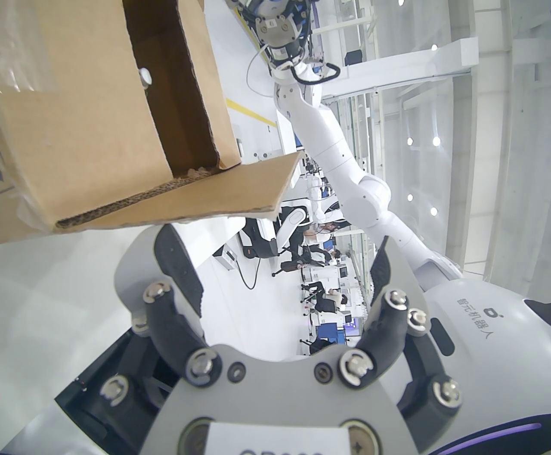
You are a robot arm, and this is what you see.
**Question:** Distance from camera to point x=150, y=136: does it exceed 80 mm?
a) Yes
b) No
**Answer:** a) Yes

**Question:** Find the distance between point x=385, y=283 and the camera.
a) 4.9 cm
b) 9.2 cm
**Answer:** b) 9.2 cm

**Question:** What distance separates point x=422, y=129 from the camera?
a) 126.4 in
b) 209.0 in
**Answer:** b) 209.0 in

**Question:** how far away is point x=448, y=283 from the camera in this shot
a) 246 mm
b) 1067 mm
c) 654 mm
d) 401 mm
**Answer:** d) 401 mm

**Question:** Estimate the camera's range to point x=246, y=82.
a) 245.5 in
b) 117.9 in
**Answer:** b) 117.9 in

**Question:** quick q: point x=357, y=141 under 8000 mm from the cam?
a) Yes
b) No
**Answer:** a) Yes

